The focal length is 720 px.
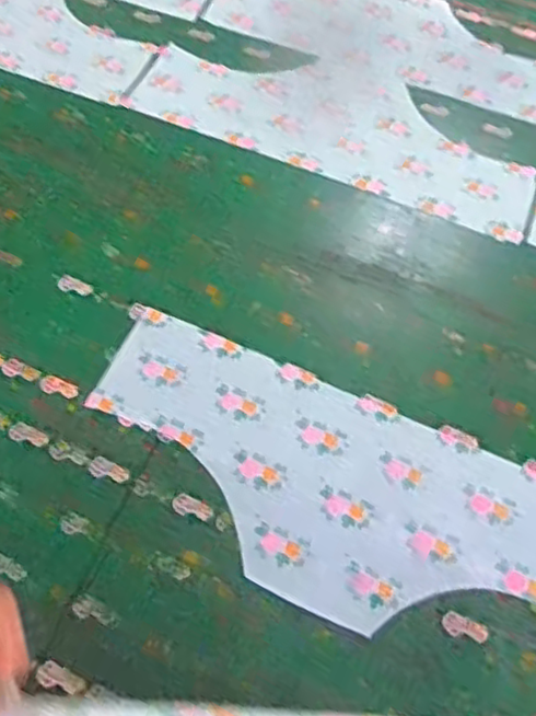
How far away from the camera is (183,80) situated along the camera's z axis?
2.725ft

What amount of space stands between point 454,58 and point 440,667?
702mm

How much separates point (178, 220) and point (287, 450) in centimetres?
26.5

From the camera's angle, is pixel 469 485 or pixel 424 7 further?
pixel 424 7

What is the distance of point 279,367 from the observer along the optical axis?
664 millimetres

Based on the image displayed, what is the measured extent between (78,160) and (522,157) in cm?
50.3

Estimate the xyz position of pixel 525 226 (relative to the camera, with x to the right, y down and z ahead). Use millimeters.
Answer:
(271, -142, 781)

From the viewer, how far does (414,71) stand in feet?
2.884

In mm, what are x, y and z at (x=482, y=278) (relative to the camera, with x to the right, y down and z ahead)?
(215, -82, 744)

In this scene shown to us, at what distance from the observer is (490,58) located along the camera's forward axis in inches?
36.05

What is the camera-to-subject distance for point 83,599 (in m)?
0.552

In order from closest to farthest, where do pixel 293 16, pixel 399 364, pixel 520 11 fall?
pixel 399 364 → pixel 293 16 → pixel 520 11

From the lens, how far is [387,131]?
2.724 feet

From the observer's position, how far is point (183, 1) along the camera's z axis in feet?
2.949

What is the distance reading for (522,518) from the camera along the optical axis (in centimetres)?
62.9

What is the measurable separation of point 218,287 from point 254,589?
11.10 inches

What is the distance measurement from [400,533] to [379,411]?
4.22 inches

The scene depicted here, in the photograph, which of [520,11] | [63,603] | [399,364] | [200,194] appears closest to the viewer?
[63,603]

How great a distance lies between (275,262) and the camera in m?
0.723

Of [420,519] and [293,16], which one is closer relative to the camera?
[420,519]

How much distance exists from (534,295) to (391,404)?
0.207 m

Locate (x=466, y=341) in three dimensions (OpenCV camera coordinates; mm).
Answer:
(188, -18, 708)

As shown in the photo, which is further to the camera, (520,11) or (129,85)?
(520,11)
